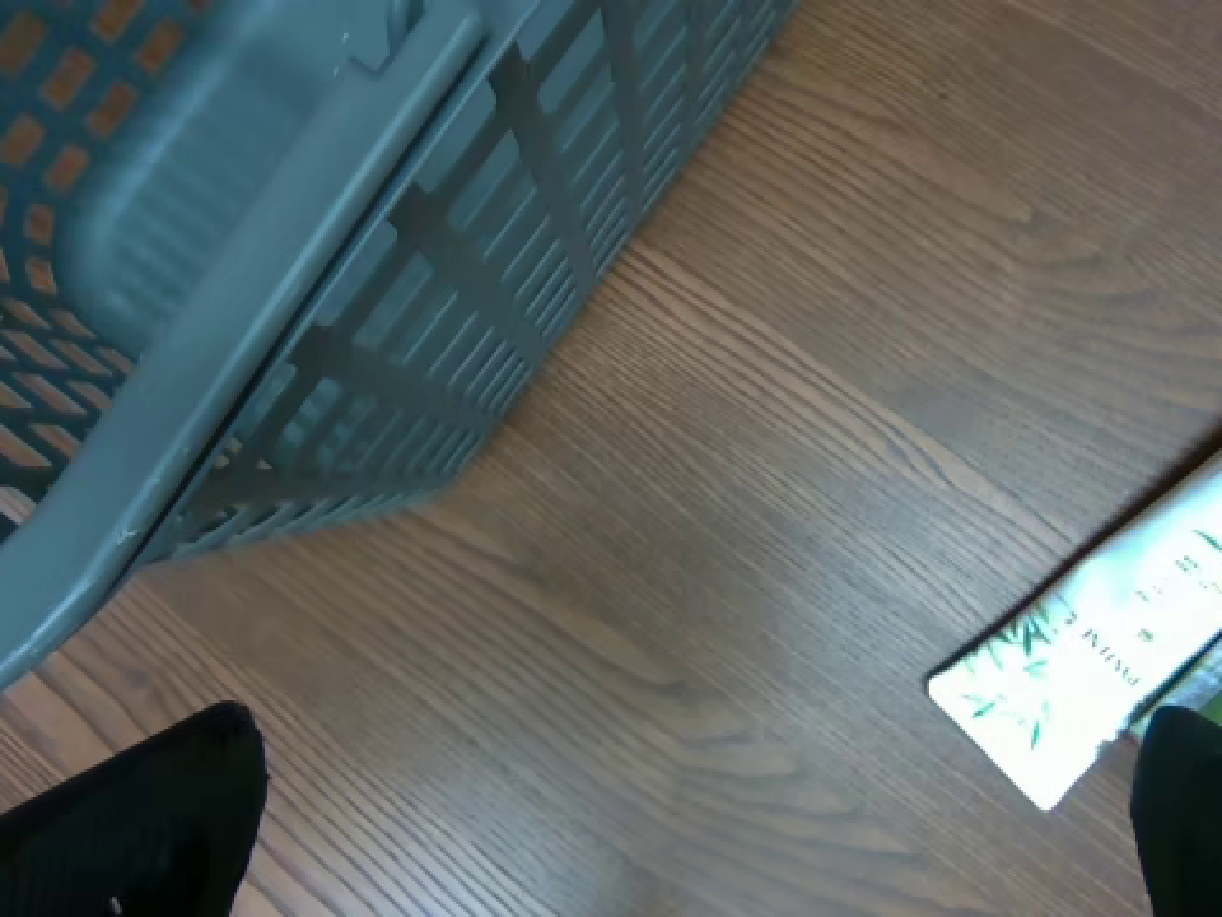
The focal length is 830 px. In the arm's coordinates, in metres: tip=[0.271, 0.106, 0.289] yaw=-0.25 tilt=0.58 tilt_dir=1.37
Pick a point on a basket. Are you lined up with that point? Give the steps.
Basket: at (215, 329)
Going straight down, the gripper lands at: (701, 608)
Offset right in the picture ≈ -0.080 m
Offset up in the picture ≈ 0.060 m
Picture right, in the arm's axes = (cos(yaw), sin(yaw)) = (cos(-0.25), sin(-0.25)) = (0.969, -0.247)
Picture up, in the arm's axes = (-sin(yaw), cos(yaw)) = (0.247, 0.969)
Move = offset right * picture right + offset up * picture up = -0.080 * (0.969, -0.247) + 0.060 * (0.247, 0.969) = (-0.063, 0.078) m
New position = tip + move = (0.271, 0.106) + (-0.063, 0.078) = (0.208, 0.184) m
Length of the move = sqrt((-0.063)^2 + 0.078^2) = 0.100 m
Lined up (within 0.02 m)? 0.100 >= 0.02, so no
